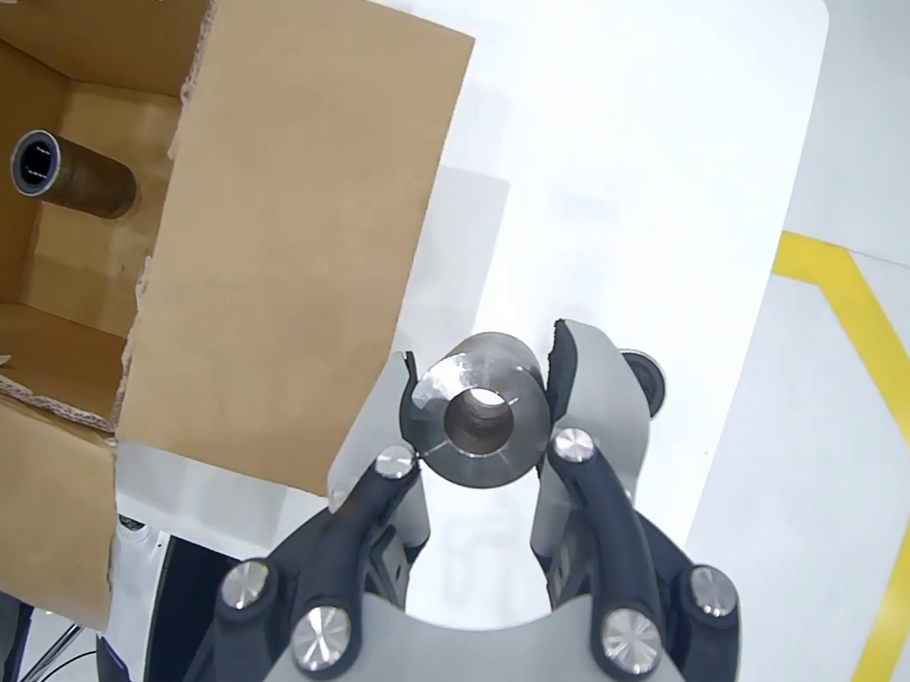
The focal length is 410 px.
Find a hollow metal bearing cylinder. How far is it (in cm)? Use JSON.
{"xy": [479, 415], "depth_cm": 10.6}
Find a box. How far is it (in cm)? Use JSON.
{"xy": [277, 119], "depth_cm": 18.1}
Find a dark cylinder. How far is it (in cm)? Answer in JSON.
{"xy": [55, 169], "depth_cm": 28.0}
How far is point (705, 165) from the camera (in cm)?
30.9
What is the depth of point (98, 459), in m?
0.19
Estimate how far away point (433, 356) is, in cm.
33.9
